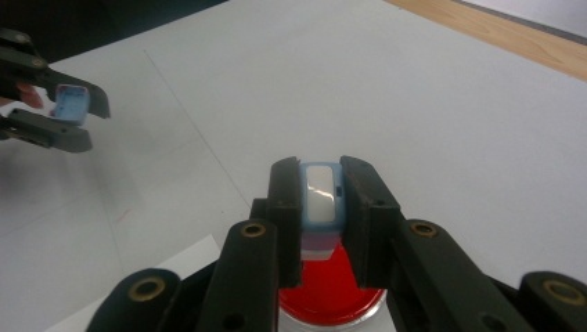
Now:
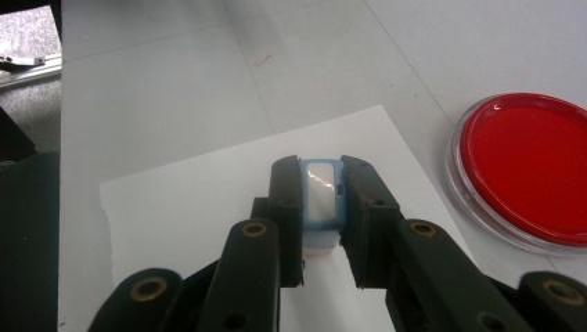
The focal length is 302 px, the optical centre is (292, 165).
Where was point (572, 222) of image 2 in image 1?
[339, 301]
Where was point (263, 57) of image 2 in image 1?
[122, 213]
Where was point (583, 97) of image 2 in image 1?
hidden
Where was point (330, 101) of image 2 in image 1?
[173, 239]
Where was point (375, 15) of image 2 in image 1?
[213, 152]
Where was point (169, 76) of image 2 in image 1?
[43, 252]
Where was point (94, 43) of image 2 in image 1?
out of view
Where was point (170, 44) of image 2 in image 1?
[47, 222]
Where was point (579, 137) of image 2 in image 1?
hidden
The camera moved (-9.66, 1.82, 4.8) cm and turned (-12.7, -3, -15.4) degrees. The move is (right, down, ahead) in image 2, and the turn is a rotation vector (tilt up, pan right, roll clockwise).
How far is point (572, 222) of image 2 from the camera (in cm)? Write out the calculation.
Match in image 1: (339, 301)
Lens distortion: small
With the camera's turn undone = (339, 301) rotated by (12.7, 3, 15.4) degrees = (324, 237)
Shift in x = 324 - 572 = -248 px
Pixels from centre = 324 - 292 = 32 px
Depth = (focal length * move right - pixels from centre * move ahead) / shift = (302 * (-9.66) - 32 * 4.8) / (-248) = (-2917.32 - 153.6) / (-248) = -3070.92 / (-248) = 12.4 cm
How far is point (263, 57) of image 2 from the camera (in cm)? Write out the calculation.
Match in image 1: (122, 213)
Lens distortion: small
With the camera's turn undone = (122, 213) rotated by (12.7, 3, 15.4) degrees = (144, 102)
Shift in x = 144 - 263 = -119 px
Pixels from centre = 144 - 292 = -148 px
Depth = (focal length * move right - pixels from centre * move ahead) / shift = (302 * (-9.66) - (-148) * 4.8) / (-119) = (-2917.32 - (-710.4)) / (-119) = -2206.92 / (-119) = 18.5 cm
